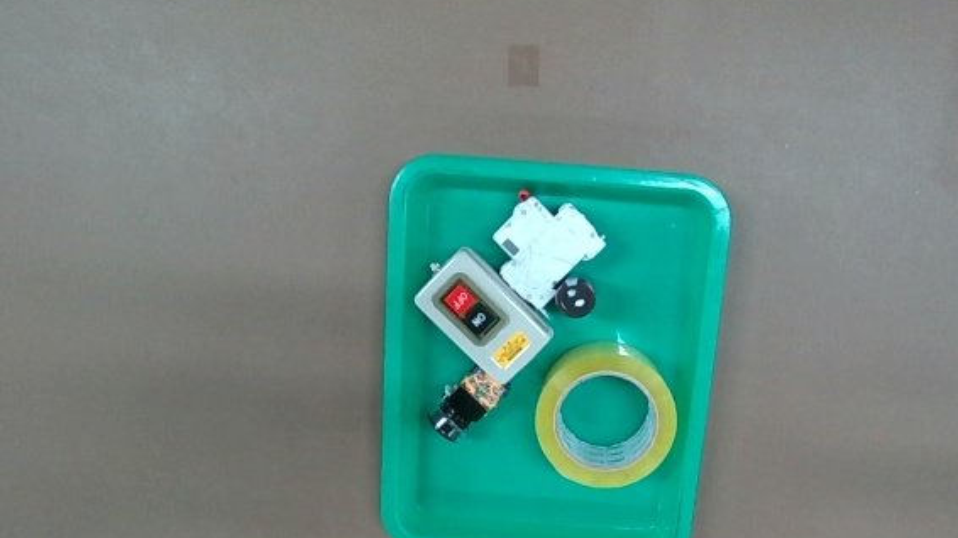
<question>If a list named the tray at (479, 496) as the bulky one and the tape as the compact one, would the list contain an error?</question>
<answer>no</answer>
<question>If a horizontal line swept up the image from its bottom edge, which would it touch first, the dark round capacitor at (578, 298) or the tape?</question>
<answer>the tape</answer>
